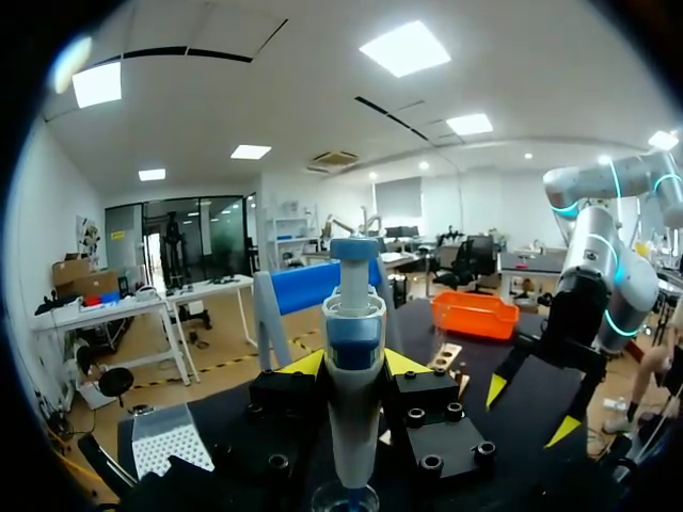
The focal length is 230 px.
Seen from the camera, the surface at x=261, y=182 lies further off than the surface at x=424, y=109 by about 233 cm.
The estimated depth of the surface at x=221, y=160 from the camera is 339 cm.
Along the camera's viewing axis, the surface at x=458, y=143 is 329 cm out.
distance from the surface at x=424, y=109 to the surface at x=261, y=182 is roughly 376 cm
